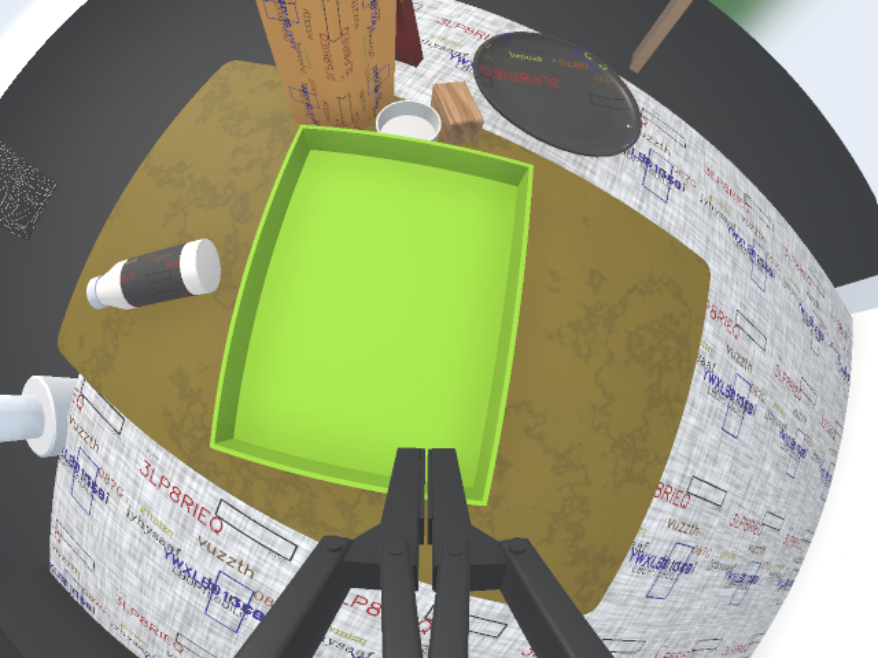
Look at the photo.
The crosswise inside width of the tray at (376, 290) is 19.2 centimetres.
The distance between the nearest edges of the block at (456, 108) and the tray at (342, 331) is 2.5 centimetres.
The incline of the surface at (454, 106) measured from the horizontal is 1 degree.
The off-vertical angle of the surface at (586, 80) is 89 degrees.
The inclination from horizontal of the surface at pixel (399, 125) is 1 degree.
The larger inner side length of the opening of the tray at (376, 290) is 25.7 centimetres.
